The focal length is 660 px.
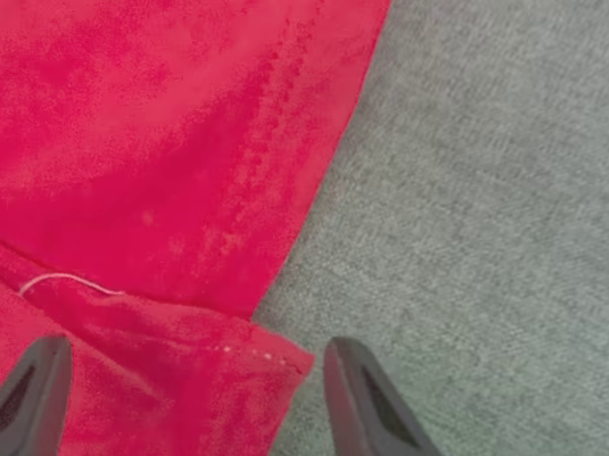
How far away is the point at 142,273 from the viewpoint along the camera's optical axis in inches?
4.92

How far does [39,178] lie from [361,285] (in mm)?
69

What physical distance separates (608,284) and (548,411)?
28 mm

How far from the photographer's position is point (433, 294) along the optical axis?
137 mm

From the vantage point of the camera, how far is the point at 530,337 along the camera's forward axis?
13.6 cm

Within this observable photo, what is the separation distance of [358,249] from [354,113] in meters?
0.030

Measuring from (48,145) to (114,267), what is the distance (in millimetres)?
30

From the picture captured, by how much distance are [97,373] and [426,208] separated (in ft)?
0.241

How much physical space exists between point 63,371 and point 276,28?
3.07 inches

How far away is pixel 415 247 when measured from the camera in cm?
13.9

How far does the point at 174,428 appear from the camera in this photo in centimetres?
11.8

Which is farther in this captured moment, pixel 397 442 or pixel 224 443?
pixel 224 443

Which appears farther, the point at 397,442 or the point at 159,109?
the point at 159,109

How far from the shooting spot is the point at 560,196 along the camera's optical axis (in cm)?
14.4

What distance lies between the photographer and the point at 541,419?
13.2 cm

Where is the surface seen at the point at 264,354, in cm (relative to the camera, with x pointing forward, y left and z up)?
(11.9, 0.7, -2.3)

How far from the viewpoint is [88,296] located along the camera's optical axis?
121mm

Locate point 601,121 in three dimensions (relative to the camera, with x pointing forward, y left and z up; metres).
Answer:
(0.149, -0.061, 0.022)

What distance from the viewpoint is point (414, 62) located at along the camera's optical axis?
0.150 metres

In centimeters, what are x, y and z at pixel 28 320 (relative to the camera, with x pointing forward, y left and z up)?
(12.0, 5.3, -1.8)
